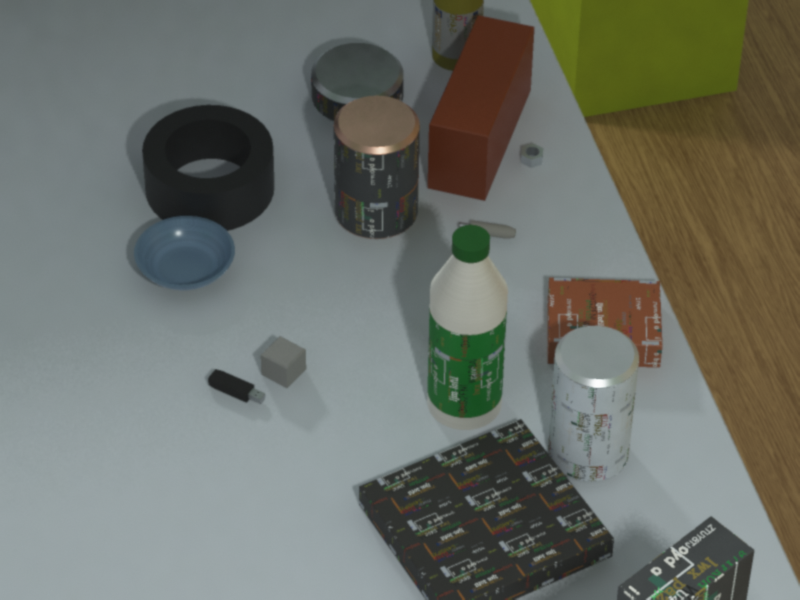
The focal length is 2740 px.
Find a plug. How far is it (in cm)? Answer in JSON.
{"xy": [494, 229], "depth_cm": 240.8}
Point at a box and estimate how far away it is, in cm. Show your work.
Position in the image: (486, 519)
Endpoints: (397, 559), (571, 485)
Apparent size = √((571 − 397)² + (559 − 485)²) = 189 px
Real size ≈ 15.3 cm
Distance = focal length × real size ÷ apparent size = 2740 × 15.3 ÷ 189 = 221.8 cm
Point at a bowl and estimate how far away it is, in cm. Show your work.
Position in the image: (184, 252)
Endpoints: (134, 253), (234, 253)
Apparent size = 234 − 134 = 100 px
Real size ≈ 8.6 cm
Distance = focal length × real size ÷ apparent size = 2740 × 8.6 ÷ 100 = 235.6 cm
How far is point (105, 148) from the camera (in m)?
2.491
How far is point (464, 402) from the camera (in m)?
2.234
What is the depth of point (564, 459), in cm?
220.8
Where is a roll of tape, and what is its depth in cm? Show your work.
Position in the image: (209, 141)
Endpoints: (143, 168), (273, 168)
Apparent size = 273 − 143 = 130 px
Real size ≈ 11.4 cm
Distance = focal length × real size ÷ apparent size = 2740 × 11.4 ÷ 130 = 240.3 cm
